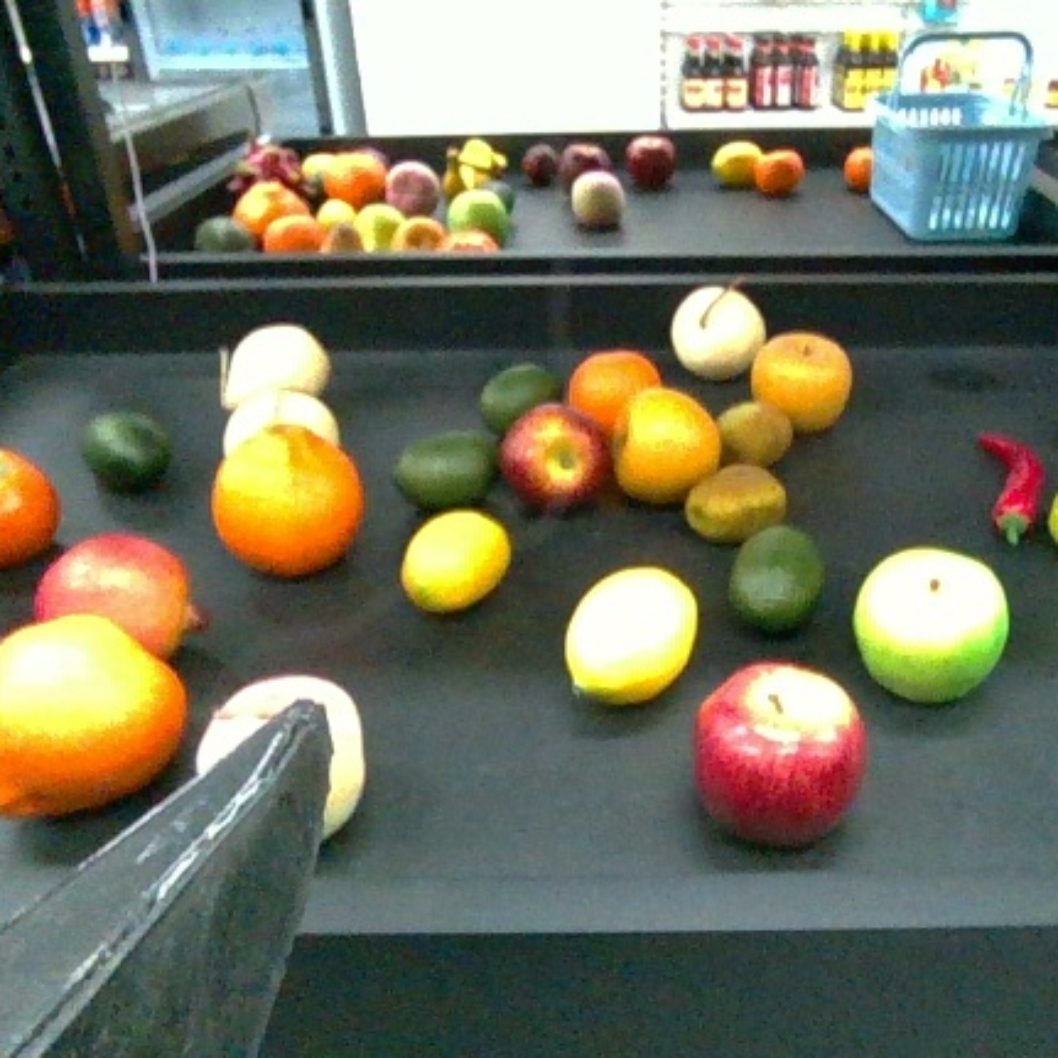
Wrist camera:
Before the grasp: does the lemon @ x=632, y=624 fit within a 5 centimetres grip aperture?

No

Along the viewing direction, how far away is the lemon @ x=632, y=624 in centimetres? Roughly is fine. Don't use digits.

Fifty-six centimetres

